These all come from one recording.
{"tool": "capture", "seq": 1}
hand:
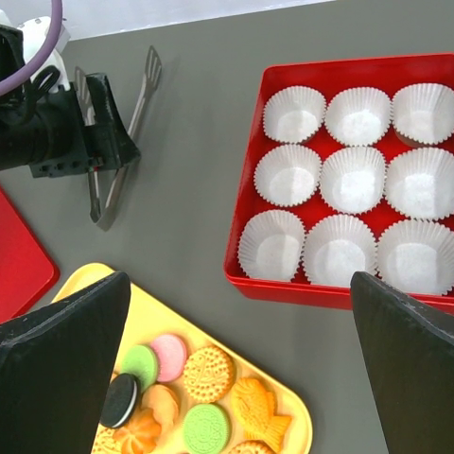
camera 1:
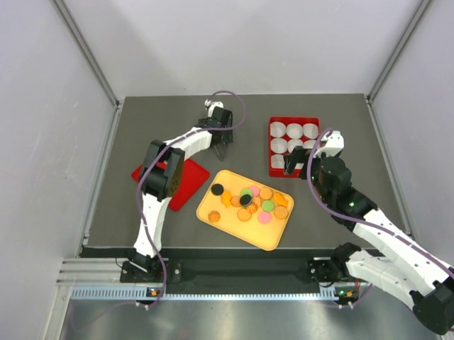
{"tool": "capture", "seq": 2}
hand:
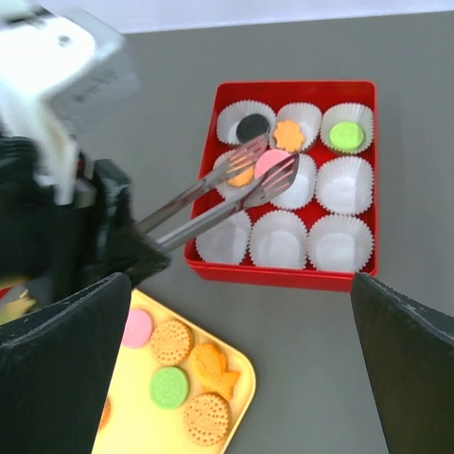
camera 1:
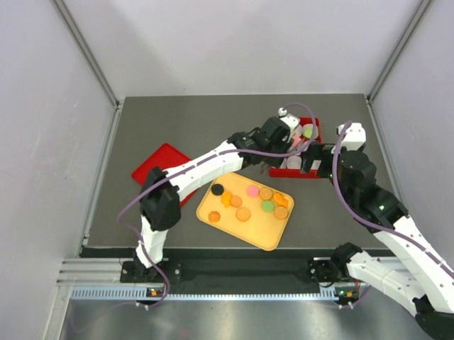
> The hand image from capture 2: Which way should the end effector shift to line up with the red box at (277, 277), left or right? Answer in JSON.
{"result": "right"}
